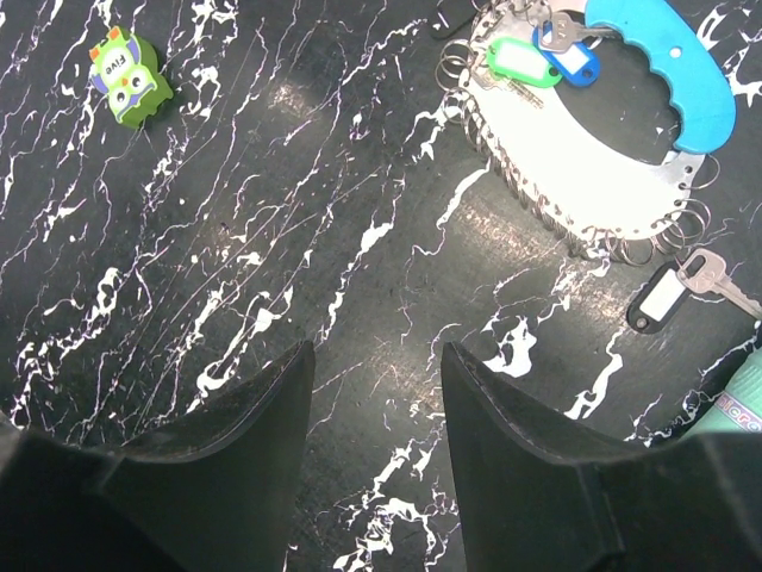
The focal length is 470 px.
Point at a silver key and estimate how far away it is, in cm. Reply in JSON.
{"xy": [567, 32], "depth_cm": 28.4}
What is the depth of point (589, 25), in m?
0.279
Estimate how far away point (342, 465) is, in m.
0.348
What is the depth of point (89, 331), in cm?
42.0
